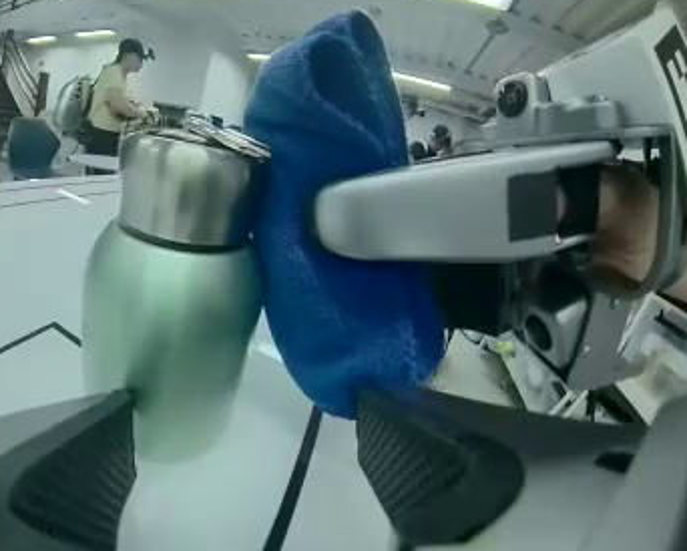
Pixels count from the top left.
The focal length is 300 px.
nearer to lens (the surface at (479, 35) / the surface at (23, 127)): The surface at (23, 127)
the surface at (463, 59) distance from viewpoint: 3.7 m
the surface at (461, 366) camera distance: 2.0 m
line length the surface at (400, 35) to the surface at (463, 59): 1.0 m
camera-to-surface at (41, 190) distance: 0.3 m
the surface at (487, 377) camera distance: 2.0 m
